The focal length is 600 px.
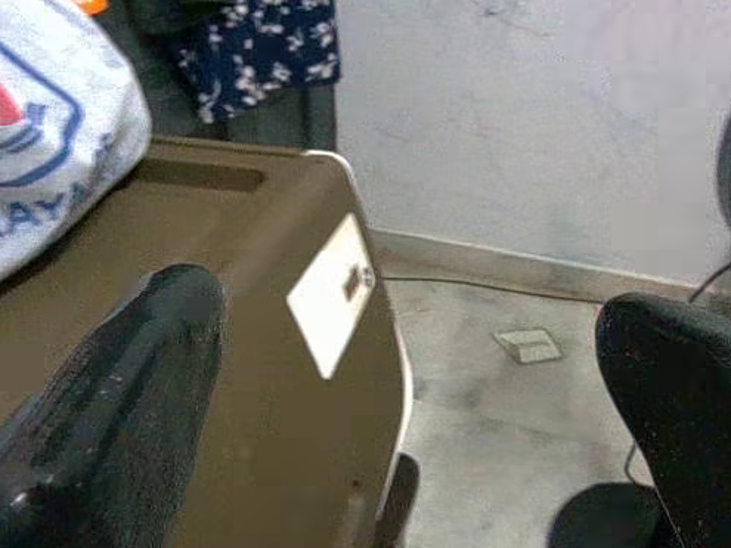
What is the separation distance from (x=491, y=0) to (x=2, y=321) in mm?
1168

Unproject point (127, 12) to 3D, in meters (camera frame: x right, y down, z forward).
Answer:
(-0.308, -0.339, 0.786)

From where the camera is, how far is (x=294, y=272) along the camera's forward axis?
0.299m

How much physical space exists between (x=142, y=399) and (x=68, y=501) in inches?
0.54

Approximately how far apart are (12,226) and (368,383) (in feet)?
0.678

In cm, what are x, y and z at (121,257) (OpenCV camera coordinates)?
(-12.3, -0.8, 30.7)

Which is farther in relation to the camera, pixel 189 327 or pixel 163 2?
pixel 163 2

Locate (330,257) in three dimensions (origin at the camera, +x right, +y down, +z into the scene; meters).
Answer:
(-0.019, -0.009, 0.334)

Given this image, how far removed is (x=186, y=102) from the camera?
3.039 ft

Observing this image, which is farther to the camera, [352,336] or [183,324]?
[352,336]

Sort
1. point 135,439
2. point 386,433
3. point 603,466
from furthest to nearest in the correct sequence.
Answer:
point 603,466
point 386,433
point 135,439

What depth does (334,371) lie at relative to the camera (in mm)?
325

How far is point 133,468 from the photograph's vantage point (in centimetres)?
6.6

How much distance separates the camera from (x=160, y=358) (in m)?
0.072

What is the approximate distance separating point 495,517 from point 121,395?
0.974 m

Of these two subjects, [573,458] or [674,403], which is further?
[573,458]

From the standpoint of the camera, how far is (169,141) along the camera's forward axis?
39.4 centimetres

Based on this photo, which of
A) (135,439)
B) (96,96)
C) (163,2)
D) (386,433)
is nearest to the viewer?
(135,439)

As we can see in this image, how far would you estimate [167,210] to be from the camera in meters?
0.347

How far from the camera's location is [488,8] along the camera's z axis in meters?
1.210

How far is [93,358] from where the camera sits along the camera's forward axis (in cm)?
6.9

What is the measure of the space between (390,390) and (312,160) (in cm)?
16.2

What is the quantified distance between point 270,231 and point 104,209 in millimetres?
120
